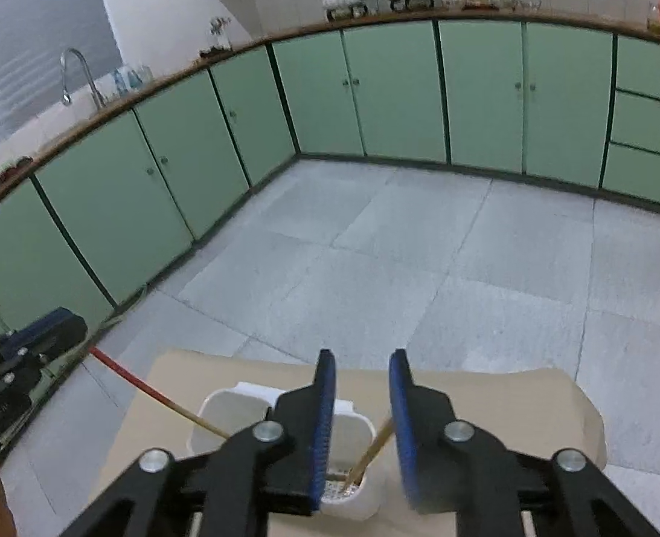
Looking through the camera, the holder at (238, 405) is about 0.31 m away.
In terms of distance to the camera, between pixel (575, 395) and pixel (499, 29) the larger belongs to pixel (499, 29).
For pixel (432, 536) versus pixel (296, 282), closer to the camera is pixel (432, 536).
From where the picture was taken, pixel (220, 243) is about 1.71 m away.
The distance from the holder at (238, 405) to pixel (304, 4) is 2.50 m.
